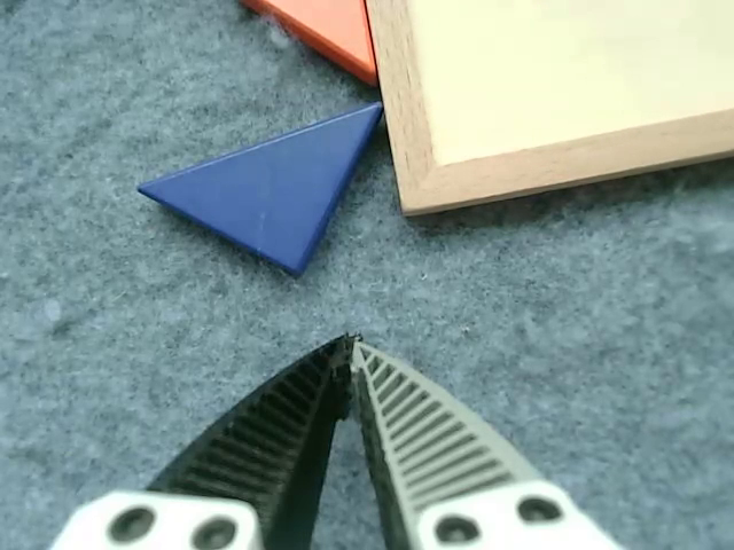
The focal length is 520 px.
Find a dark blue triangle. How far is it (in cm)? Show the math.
Pixel: (268, 195)
Endpoints: (259, 144), (303, 271)
Span in the image = sqrt((303 - 259)^2 + (271 - 144)^2) = 134 px
Real span ≈ 3.3 cm
Depth = focal length * real span / span in the image = 520 * 3.3 / 134 = 12.8 cm
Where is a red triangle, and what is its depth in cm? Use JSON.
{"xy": [335, 28], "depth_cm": 12.9}
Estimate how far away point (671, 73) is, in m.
0.128
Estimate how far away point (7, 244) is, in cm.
14.5
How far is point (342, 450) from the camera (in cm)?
13.3
